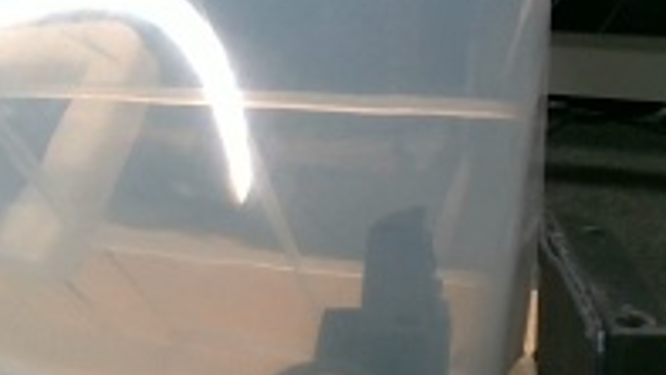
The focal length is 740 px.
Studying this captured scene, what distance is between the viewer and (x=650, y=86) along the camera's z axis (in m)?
1.568

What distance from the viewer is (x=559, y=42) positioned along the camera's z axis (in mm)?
1600

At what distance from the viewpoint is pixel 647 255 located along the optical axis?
4.944ft

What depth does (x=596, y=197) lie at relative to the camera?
1.705 metres

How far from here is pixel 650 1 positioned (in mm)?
1767

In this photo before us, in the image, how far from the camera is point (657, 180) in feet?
5.709

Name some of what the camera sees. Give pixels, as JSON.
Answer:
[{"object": "lid wall", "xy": [133, 153]}]
